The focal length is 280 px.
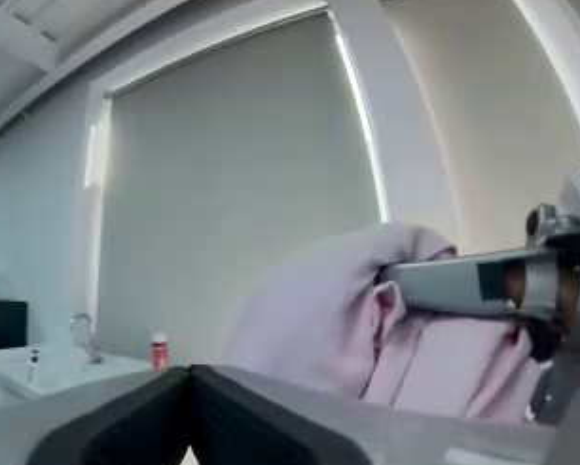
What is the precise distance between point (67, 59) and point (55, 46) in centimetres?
23.0

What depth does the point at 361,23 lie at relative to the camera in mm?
1137

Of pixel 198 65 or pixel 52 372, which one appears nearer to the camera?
pixel 52 372

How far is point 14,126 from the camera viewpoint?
5.789ft

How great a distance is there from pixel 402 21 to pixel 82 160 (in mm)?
1938

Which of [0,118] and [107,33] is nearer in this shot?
[107,33]

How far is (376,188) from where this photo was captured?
3.916 feet

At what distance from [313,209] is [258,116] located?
1.776 feet

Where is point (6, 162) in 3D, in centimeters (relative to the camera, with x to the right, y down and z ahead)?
(-249.8, -66.5, 169.5)

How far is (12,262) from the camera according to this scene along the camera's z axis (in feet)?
4.788

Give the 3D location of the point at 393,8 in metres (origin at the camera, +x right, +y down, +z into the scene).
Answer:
(0.597, -1.095, 1.277)

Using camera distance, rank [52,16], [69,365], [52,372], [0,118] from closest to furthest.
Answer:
[52,372], [69,365], [52,16], [0,118]

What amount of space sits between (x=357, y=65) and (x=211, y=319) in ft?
4.135

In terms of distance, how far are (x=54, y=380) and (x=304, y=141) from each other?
1.461 metres

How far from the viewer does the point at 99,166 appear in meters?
1.540

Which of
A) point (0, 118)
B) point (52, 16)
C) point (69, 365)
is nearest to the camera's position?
point (69, 365)

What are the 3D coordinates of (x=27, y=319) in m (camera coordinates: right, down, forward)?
(-1.707, 0.632, 1.334)

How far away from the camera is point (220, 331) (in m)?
1.232

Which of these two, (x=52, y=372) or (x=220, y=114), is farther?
(x=220, y=114)

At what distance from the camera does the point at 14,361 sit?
34.94 inches

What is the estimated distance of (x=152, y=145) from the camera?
1.484m

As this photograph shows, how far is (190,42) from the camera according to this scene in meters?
1.428

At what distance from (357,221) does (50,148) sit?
206.9 cm
